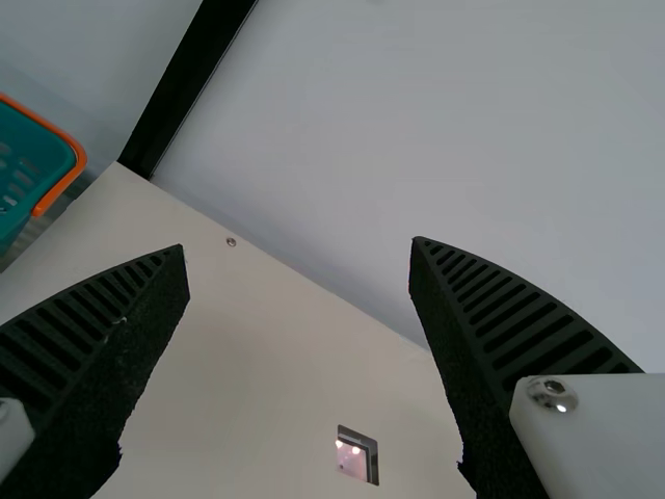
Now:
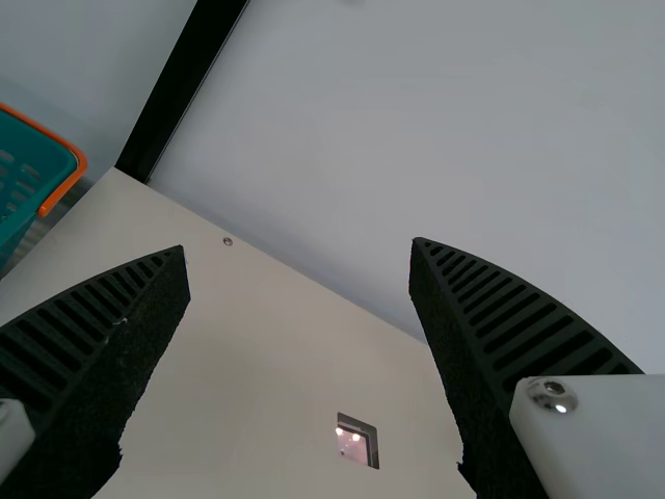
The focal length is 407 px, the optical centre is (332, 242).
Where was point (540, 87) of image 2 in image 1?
[562, 95]
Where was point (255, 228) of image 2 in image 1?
[259, 228]
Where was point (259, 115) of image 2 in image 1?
[268, 113]
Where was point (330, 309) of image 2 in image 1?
[334, 314]
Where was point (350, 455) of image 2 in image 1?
[349, 470]
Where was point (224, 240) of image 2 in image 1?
[228, 241]
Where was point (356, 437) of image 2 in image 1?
[356, 450]
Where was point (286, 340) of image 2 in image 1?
[287, 347]
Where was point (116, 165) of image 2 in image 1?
[119, 160]
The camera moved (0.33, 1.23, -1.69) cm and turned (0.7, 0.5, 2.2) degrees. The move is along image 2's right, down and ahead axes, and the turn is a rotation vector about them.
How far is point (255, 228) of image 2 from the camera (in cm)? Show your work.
In image 1: (259, 228)
Lens distortion: small
Without the rotation = (259, 228) rotated by (-0.7, -0.5, -2.2) degrees = (255, 236)
Parallax in y = 236 − 228 = 8 px, too small to triangulate
Estimated depth ≈ 60.7 cm
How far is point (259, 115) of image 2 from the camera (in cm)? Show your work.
In image 1: (268, 113)
Lens distortion: small
Without the rotation = (268, 113) rotated by (-0.7, -0.5, -2.2) degrees = (260, 121)
Parallax in y = 121 − 115 = 6 px, too small to triangulate
Estimated depth ≈ 51.4 cm
